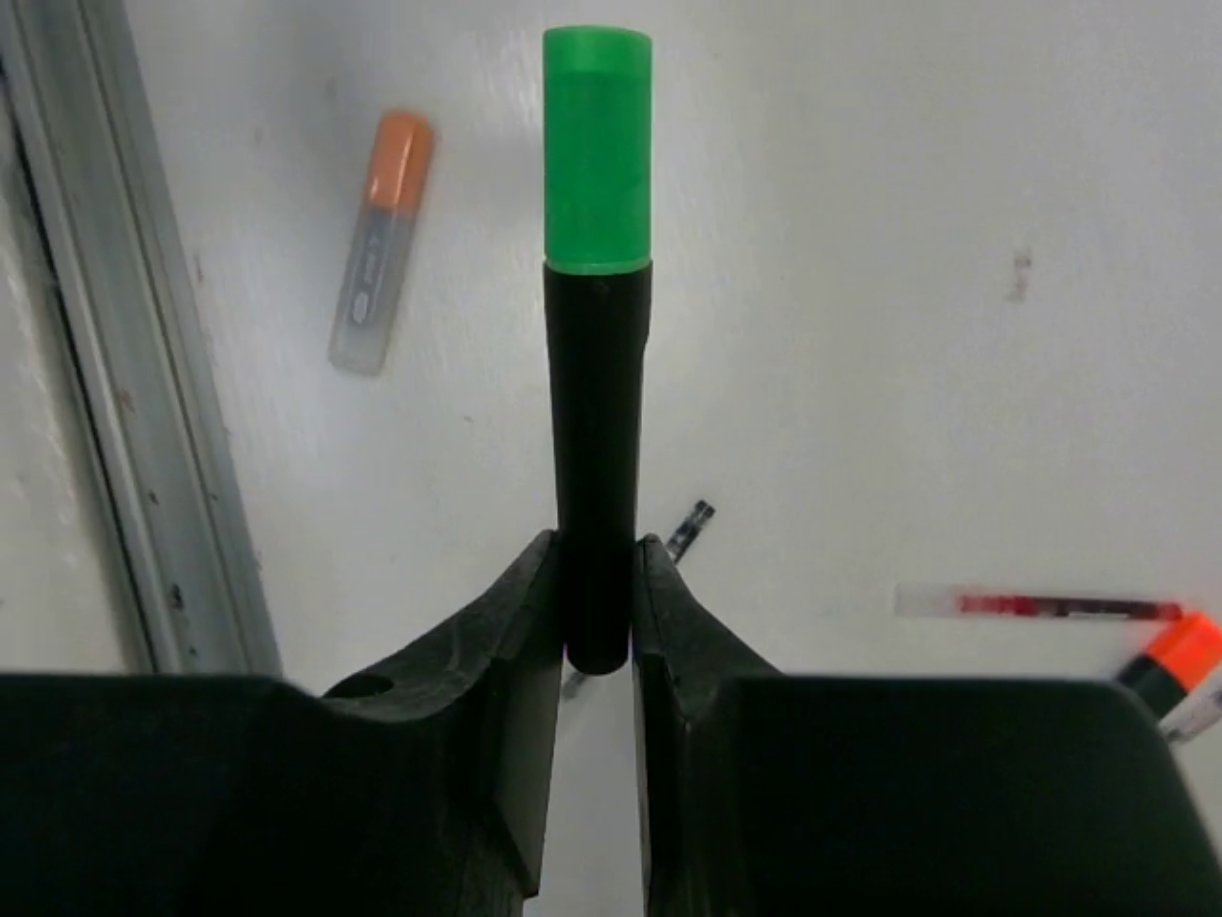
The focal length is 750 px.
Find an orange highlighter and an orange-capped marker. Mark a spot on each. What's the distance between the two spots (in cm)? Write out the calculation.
Orange highlighter: at (401, 153), depth ≈ 33.1 cm
Orange-capped marker: at (1180, 658), depth ≈ 35.4 cm
Difference in the image plane ≈ 43.1 cm
Depth difference = 35.4 - 33.1 = 2.3 cm
Distance = sqrt(difference in the image plane^2 + depth difference^2) = sqrt(43.1^2 + 2.3^2) = 43.2 cm
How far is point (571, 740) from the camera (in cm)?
35.0
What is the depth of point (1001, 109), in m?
0.362
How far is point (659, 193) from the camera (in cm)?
35.2
